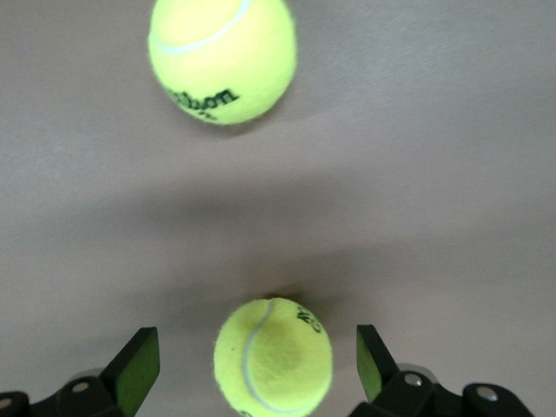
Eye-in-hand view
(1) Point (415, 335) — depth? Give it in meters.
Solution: 0.220m
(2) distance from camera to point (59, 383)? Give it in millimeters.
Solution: 242mm
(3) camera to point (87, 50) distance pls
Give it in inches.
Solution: 7.5in
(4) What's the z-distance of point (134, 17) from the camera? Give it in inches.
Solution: 7.3in
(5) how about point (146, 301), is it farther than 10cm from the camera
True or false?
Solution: true
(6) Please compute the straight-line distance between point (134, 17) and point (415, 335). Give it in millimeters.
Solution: 257mm
